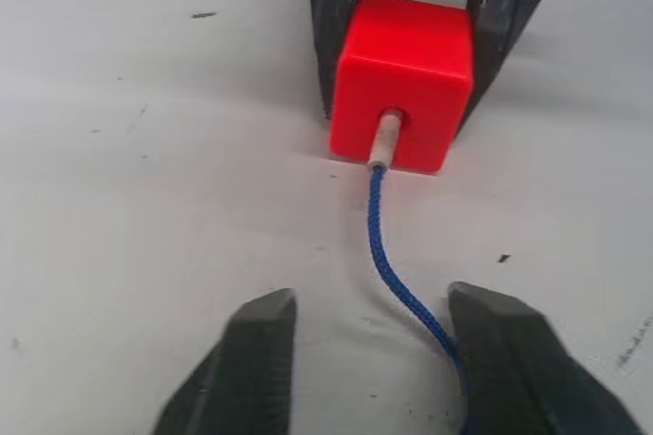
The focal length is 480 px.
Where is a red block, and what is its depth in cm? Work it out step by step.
Pixel: (406, 59)
Edge pixels: (337, 71), (468, 96)
Span in the image = √((468 − 337)² + (96 − 71)²) = 133 px
Real span ≈ 2.8 cm
Depth = focal length × real span / span in the image = 480 × 2.8 / 133 = 10.1 cm
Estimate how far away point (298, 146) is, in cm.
12.4
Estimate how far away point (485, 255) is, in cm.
10.9
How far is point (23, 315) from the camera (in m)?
0.096
